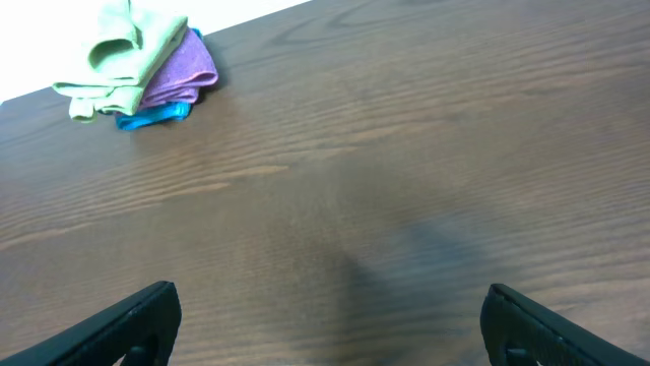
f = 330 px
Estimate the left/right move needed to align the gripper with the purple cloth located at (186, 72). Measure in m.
left by 0.17
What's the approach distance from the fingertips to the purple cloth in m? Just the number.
0.34
